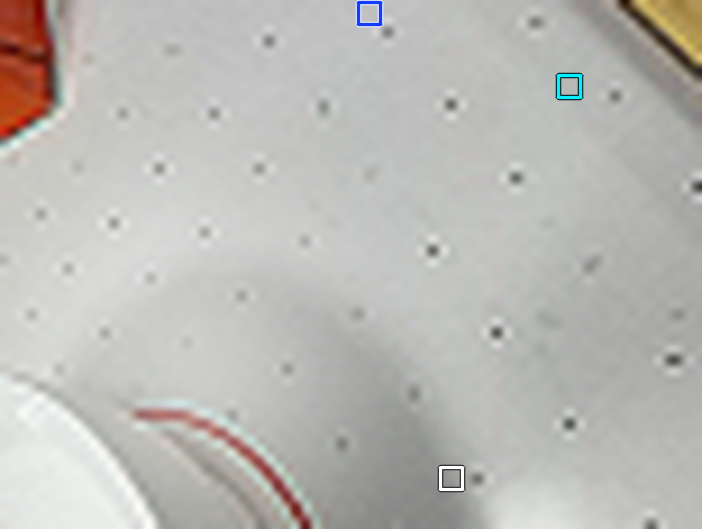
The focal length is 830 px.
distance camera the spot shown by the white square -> 0.197 m
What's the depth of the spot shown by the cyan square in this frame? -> 0.190 m
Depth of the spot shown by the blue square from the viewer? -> 0.211 m
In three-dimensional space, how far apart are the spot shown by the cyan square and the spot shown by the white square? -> 0.092 m
